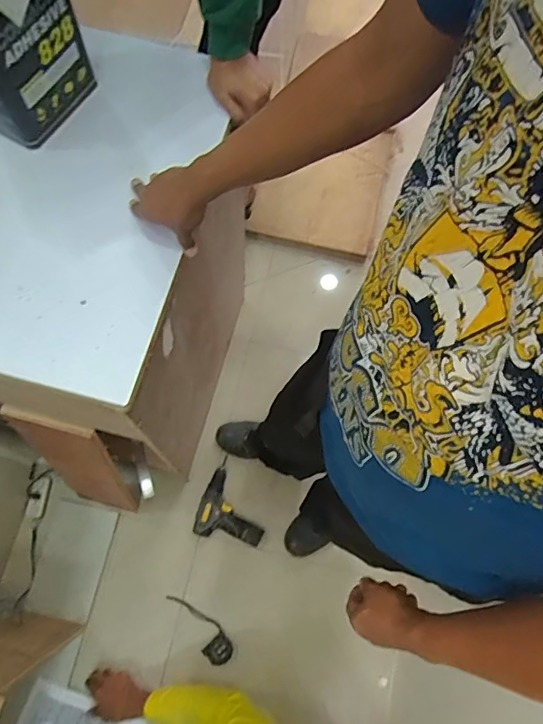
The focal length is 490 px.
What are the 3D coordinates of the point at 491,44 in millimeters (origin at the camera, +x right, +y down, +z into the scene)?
(99, -142, 232)

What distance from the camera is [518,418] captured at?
23.1 centimetres

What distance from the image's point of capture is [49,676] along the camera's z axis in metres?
1.163

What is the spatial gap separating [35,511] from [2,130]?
3.236 feet

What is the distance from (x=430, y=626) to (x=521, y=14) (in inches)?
19.64

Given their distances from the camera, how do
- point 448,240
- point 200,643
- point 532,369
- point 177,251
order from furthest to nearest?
point 200,643 → point 177,251 → point 448,240 → point 532,369

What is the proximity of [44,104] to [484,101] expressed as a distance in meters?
0.694

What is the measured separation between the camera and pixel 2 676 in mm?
838

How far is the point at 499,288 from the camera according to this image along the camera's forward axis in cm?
24.9

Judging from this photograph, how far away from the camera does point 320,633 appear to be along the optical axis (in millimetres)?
1287

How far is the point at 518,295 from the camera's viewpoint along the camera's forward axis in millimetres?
233

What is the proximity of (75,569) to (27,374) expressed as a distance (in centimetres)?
87.5

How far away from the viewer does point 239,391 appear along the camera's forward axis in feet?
4.980

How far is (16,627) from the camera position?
1.055 m

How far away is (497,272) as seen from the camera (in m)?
0.248

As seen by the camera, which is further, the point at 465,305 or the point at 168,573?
the point at 168,573

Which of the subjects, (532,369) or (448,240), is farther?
(448,240)

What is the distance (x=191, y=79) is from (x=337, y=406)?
0.684 m

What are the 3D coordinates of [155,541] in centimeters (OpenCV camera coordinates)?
(-32.0, 49.8, 131.1)

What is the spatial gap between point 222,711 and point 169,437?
21.36 inches

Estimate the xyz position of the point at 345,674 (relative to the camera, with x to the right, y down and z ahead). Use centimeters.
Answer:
(19.5, 82.9, 124.6)

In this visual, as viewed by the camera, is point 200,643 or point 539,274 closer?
point 539,274

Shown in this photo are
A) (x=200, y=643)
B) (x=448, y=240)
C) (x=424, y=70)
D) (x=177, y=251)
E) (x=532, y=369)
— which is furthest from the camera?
(x=200, y=643)
